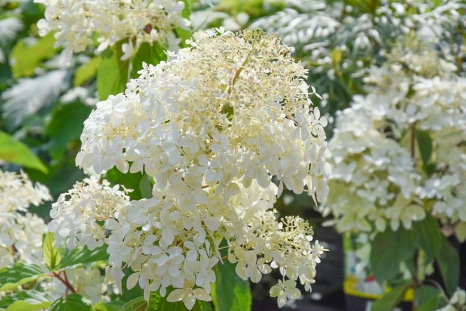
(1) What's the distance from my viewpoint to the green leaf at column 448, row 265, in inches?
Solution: 51.9
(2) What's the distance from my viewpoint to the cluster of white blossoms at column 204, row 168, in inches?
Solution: 33.2
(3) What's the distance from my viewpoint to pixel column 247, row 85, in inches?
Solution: 33.7
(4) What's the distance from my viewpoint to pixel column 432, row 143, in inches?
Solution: 49.6
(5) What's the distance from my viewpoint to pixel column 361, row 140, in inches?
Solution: 49.8
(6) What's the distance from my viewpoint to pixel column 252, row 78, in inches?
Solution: 33.9
